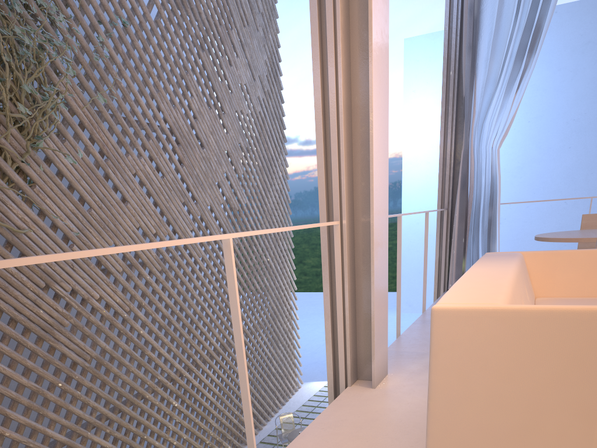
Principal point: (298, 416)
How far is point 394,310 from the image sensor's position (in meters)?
9.80

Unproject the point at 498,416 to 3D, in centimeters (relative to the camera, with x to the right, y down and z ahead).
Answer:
(35, 0, 85)

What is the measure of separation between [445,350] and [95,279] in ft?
7.14

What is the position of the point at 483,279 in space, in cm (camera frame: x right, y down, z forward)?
(41, -30, 105)

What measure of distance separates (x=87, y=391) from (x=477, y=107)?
264 cm

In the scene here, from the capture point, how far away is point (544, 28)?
7.95 feet

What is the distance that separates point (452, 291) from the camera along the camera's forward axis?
93 centimetres

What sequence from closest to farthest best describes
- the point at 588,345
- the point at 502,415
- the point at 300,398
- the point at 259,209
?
the point at 588,345, the point at 502,415, the point at 259,209, the point at 300,398

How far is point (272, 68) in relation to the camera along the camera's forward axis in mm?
4418

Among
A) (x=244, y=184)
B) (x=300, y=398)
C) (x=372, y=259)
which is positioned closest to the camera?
(x=372, y=259)

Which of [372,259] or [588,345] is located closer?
[588,345]

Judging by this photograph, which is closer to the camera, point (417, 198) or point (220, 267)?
point (220, 267)

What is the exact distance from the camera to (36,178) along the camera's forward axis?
2.10 m

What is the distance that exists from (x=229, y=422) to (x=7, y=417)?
2.23m

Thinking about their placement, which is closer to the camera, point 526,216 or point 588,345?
point 588,345

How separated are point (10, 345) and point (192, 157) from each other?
6.16ft

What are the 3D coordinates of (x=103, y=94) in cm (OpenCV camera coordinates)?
(-100, -165, 245)

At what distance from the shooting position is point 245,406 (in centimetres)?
99

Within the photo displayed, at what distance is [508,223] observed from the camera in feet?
26.7

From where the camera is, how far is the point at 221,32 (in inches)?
138

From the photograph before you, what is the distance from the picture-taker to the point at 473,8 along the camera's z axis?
2296 mm

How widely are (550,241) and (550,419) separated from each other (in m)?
1.69

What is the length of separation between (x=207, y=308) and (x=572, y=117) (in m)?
7.14
